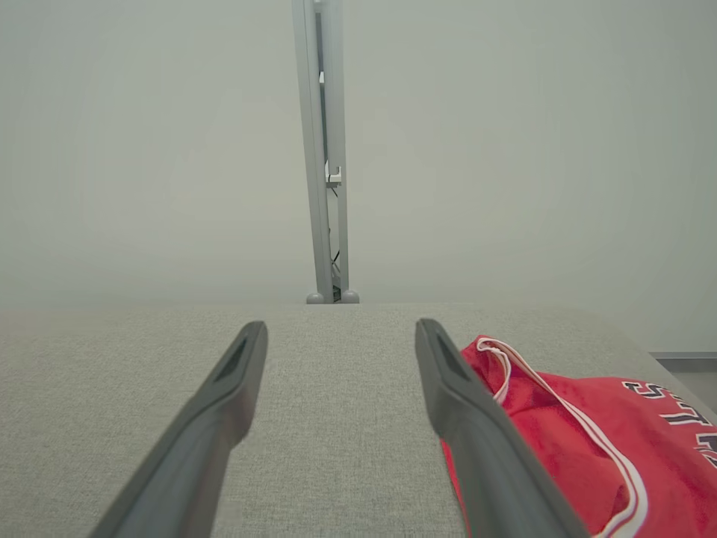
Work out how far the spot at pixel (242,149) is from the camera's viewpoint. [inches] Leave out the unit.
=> 27.1
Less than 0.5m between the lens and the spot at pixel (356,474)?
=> Yep
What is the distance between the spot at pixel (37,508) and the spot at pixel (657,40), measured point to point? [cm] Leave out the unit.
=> 97.1
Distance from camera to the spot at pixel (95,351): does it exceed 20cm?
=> Yep
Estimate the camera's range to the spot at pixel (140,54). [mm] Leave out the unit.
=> 624
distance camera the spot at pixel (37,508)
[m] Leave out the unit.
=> 0.221
